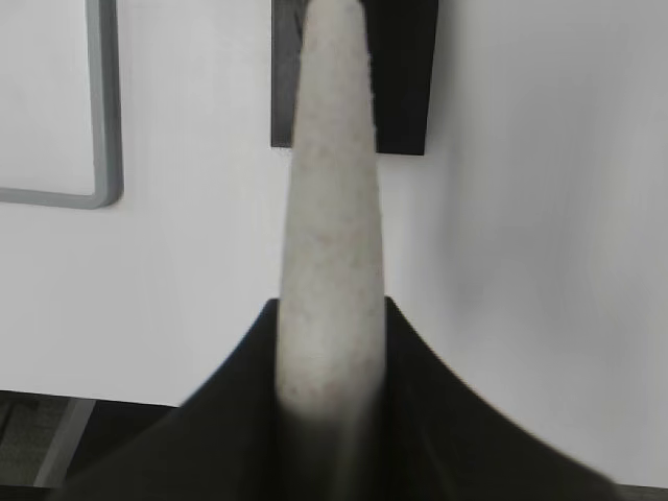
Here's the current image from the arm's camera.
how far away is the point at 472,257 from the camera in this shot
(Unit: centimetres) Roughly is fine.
28
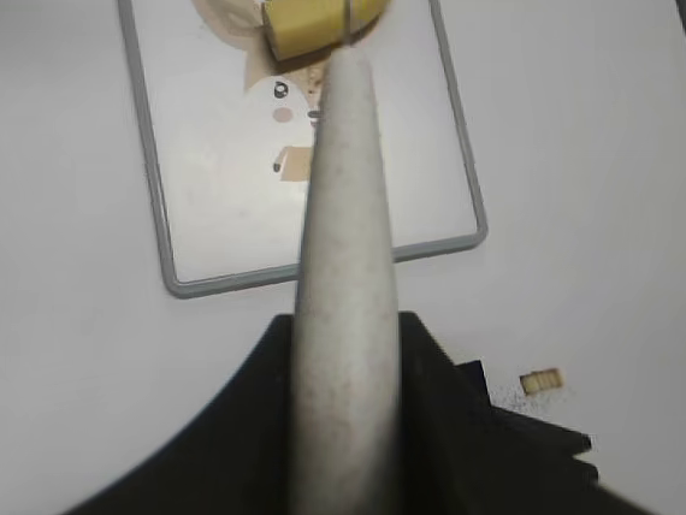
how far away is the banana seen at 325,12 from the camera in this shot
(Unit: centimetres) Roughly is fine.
38
